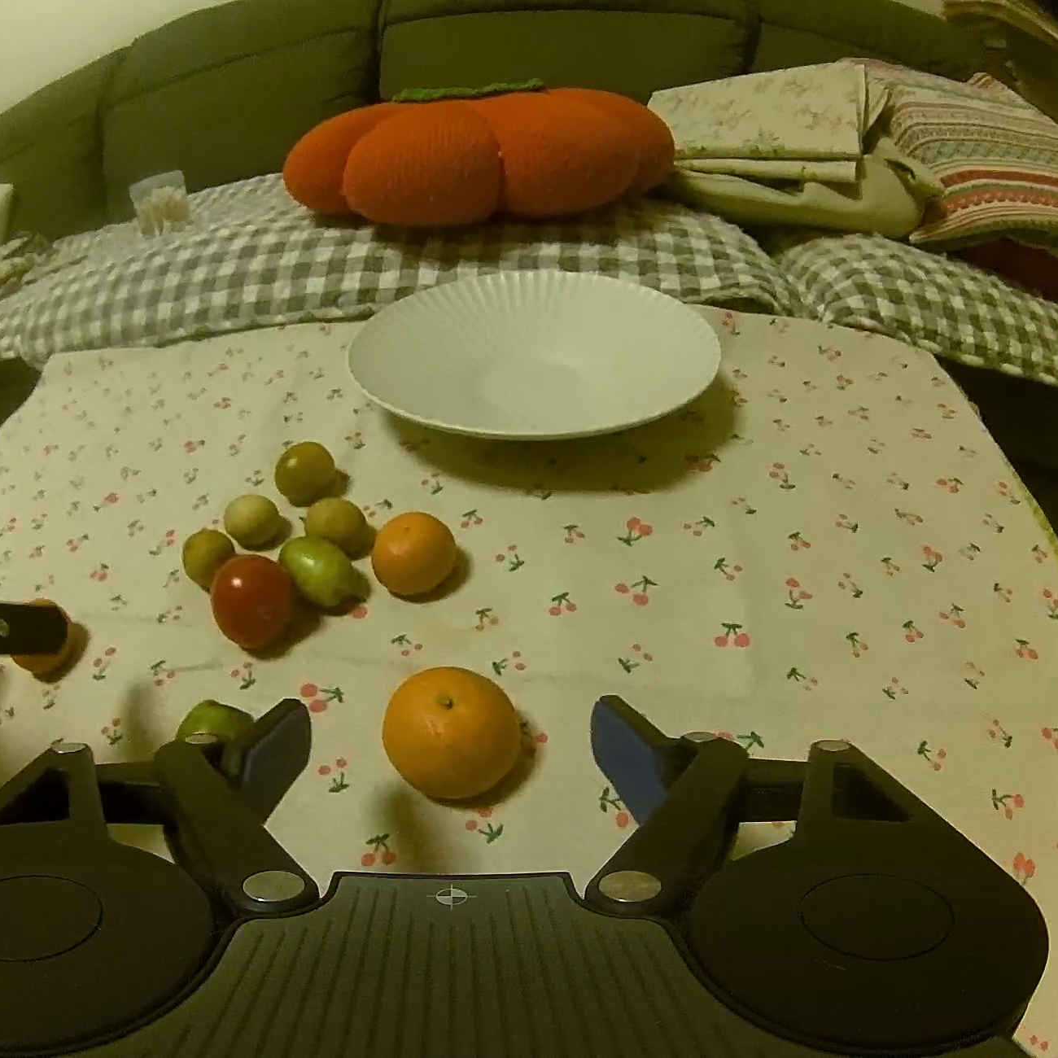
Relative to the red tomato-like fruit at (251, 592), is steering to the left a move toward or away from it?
Toward.
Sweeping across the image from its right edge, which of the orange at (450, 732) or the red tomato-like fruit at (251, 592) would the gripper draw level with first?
The orange.
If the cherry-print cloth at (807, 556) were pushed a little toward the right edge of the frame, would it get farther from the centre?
Yes.
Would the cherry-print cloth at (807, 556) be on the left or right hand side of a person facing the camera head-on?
Left.
